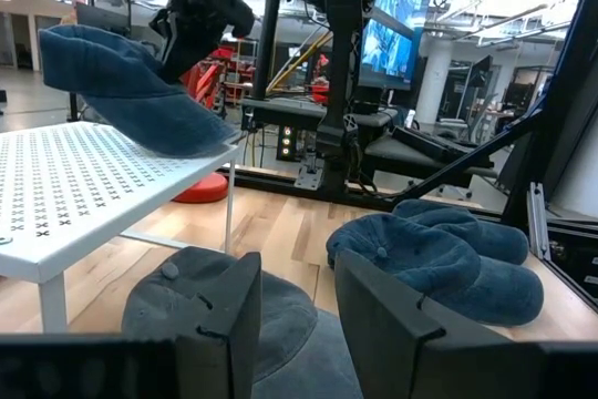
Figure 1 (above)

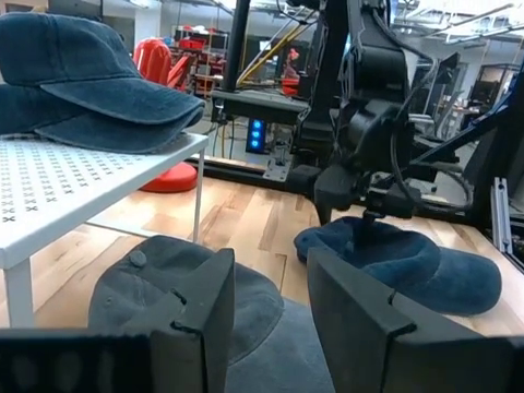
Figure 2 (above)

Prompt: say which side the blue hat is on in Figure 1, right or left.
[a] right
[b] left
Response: a

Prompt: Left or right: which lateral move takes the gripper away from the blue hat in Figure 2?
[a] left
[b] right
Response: b

